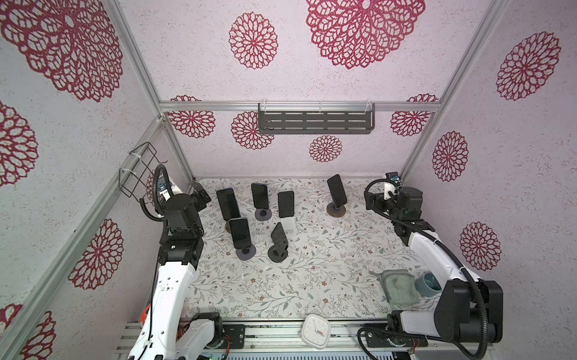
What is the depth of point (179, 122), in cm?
102.2
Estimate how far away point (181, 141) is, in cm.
109.5
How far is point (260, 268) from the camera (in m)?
0.917
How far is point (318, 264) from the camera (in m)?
0.925
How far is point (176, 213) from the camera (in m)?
0.493
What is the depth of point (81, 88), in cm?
60.8
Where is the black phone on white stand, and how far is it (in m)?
(285, 197), 0.960 m
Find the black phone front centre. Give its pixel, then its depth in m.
(279, 237), 0.875 m
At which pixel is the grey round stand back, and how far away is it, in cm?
(262, 215), 108.4 cm
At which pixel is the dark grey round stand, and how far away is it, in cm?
(277, 253), 88.6 cm
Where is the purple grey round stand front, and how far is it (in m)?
(244, 254), 0.952 m
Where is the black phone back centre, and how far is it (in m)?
(261, 197), 0.996 m
